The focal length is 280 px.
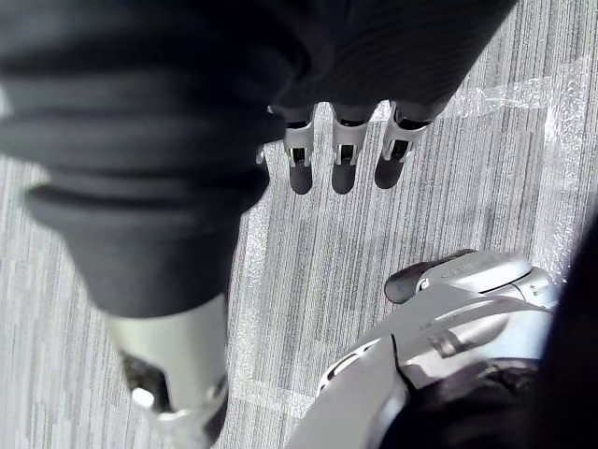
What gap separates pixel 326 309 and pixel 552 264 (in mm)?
399

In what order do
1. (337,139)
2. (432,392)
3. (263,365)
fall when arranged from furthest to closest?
(263,365)
(337,139)
(432,392)

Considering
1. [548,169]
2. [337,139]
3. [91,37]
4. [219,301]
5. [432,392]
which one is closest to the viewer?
[91,37]

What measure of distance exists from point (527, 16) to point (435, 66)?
0.650 m

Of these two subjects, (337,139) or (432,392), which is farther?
(337,139)

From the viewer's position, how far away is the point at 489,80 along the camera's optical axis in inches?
19.76

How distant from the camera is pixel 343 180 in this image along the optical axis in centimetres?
17.9

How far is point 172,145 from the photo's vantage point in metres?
0.049

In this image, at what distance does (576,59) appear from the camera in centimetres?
45.7

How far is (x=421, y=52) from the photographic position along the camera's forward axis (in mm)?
69

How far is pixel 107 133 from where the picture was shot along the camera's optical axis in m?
0.046

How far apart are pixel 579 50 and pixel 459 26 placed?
0.651 m

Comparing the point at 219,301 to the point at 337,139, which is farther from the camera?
the point at 337,139

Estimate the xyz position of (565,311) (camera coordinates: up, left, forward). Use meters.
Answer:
(-0.027, -0.096, 0.098)

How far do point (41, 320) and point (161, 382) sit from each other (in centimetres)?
105.7

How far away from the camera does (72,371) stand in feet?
2.567

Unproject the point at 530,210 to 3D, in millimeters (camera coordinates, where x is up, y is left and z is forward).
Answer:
(42, -411, 483)

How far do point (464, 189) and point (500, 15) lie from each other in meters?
0.525

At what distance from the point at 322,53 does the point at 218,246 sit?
4.9 centimetres

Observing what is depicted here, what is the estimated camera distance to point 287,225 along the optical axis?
2.005 ft

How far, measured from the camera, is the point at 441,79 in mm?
78

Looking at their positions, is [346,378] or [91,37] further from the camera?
[346,378]

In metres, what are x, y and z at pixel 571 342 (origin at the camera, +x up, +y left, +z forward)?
(-0.034, -0.087, 0.086)
